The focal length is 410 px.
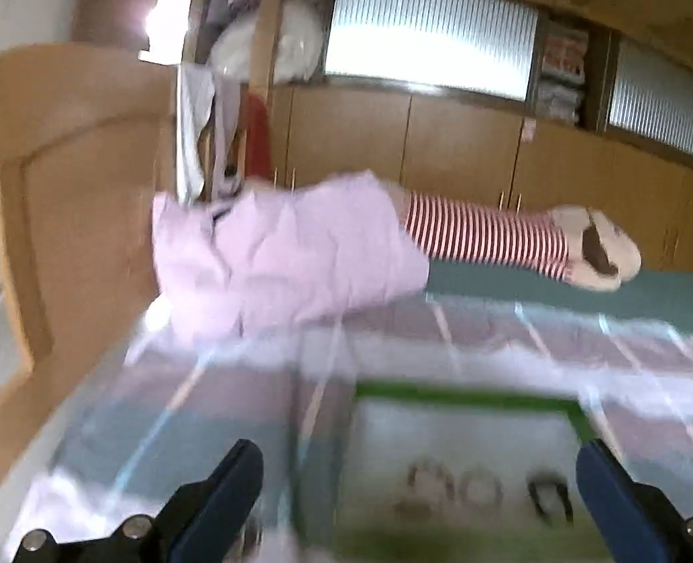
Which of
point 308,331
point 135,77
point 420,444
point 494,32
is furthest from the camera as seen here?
point 494,32

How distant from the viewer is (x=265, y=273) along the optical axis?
694mm

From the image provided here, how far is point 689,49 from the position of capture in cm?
98.6

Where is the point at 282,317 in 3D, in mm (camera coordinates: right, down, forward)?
(-107, 58, 674)

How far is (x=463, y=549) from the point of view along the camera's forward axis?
0.31 m

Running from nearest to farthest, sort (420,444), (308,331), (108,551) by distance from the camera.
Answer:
(108,551) → (420,444) → (308,331)

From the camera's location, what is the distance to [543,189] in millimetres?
1304

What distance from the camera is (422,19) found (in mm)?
1202

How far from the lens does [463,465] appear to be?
0.42m

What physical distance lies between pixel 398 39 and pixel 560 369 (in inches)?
46.73

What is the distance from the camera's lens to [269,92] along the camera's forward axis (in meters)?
1.22

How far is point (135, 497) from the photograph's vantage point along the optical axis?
346mm

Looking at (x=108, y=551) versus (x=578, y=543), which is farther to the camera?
(x=578, y=543)

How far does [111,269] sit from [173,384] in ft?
0.66

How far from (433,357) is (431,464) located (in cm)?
24.7

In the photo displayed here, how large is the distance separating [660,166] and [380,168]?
1094 mm

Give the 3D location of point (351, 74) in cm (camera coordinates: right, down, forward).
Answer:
(-0.7, -71.2, 129.3)

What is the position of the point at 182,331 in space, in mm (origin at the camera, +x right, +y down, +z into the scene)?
(-263, 72, 615)

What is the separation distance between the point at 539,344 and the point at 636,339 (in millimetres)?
272

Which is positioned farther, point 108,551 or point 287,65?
point 287,65

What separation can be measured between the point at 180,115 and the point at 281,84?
654 mm

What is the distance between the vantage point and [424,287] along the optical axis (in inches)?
34.25

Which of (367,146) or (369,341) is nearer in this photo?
(369,341)
